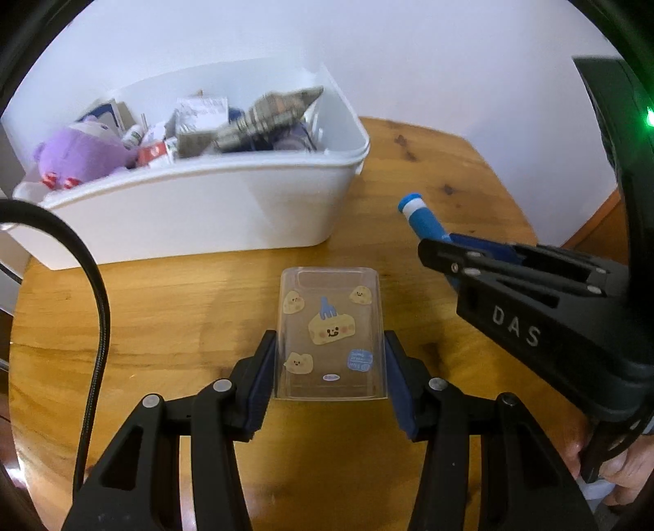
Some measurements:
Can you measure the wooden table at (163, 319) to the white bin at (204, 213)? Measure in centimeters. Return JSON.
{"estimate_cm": 8}
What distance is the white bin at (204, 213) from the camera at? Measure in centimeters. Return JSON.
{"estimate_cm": 13}
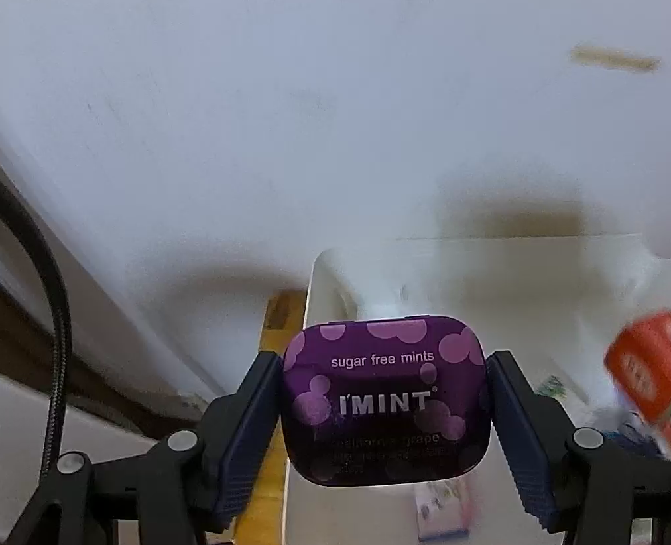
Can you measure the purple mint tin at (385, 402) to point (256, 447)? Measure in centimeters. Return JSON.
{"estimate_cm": 3}
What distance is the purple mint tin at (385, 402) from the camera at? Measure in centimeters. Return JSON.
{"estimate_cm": 10}
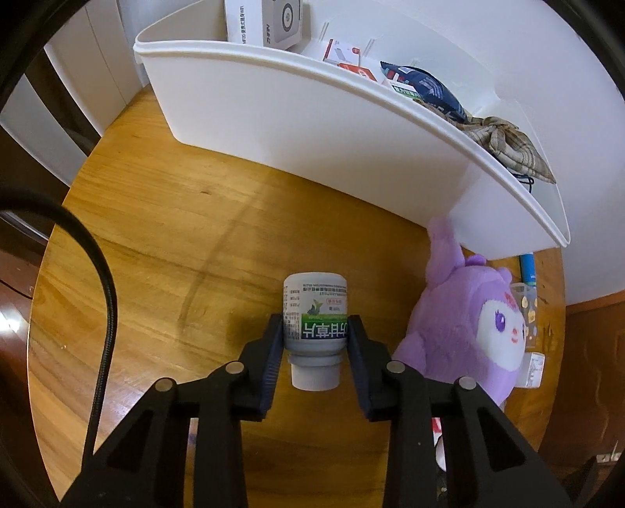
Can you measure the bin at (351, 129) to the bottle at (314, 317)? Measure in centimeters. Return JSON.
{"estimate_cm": 10}
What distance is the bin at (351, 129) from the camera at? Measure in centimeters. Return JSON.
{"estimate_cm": 11}
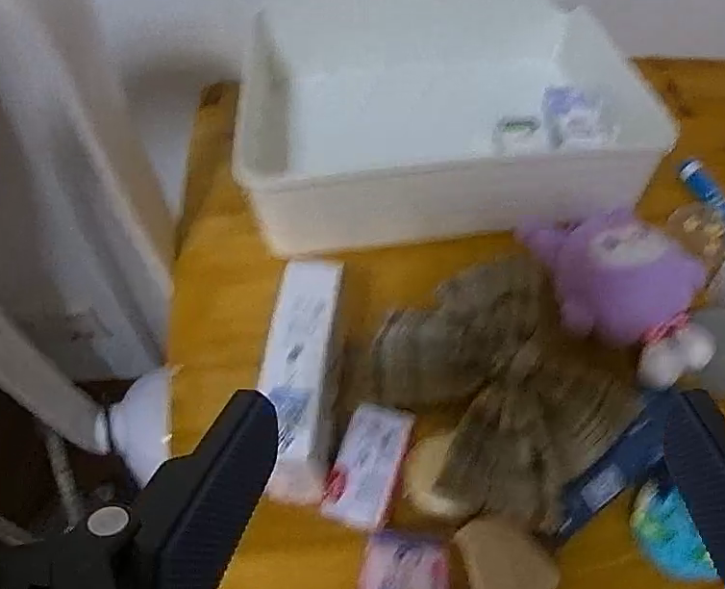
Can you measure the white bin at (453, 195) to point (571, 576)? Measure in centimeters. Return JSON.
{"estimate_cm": 25}
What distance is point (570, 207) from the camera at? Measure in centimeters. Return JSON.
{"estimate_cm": 40}
